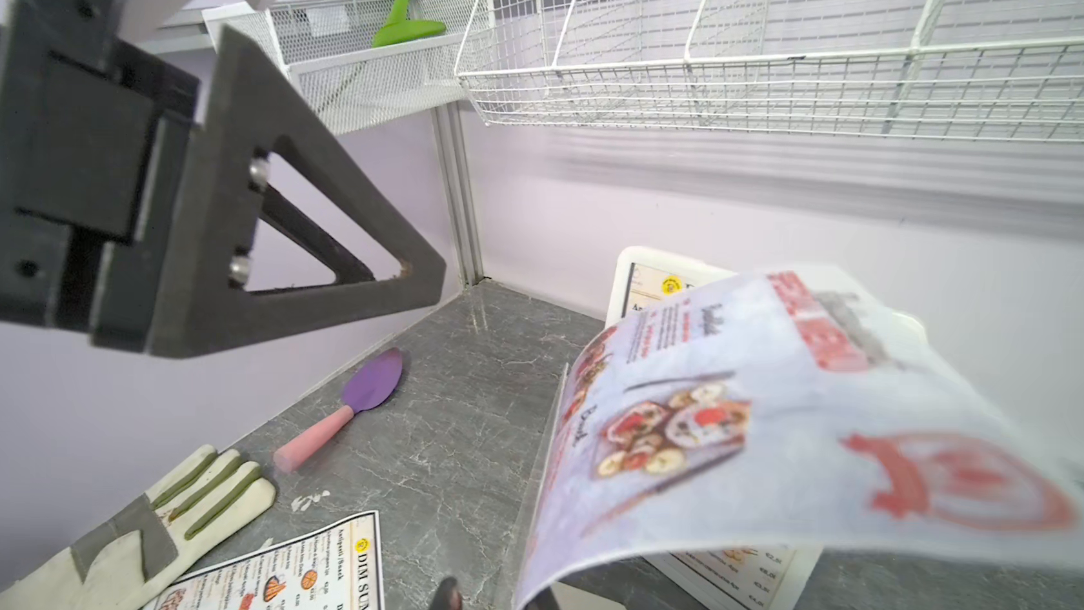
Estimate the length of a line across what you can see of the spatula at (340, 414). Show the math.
Real size: about 21.3 cm
Endpoints: (282, 472), (402, 355)
Size in the image = sqrt((402 - 282)^2 + (472 - 355)^2) = 168 px
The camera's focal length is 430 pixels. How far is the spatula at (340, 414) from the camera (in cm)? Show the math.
Distance from the camera = focal length * real size / size in the image = 430 * 21.3 / 168 = 54.5 cm
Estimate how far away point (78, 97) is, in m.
0.079
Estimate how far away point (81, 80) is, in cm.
7.9
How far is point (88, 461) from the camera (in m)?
0.469
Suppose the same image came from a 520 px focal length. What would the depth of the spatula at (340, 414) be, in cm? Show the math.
Distance from the camera = focal length * real size / size in the image = 520 * 21.3 / 168 = 65.9 cm
